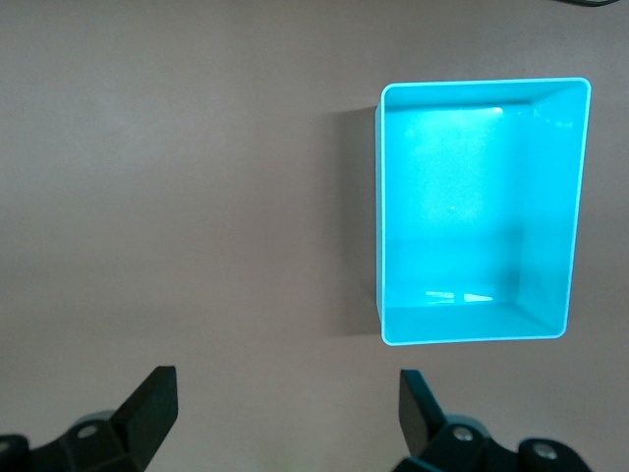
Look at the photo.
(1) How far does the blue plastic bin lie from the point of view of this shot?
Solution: 54.6 centimeters
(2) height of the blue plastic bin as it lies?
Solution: 10.8 centimeters
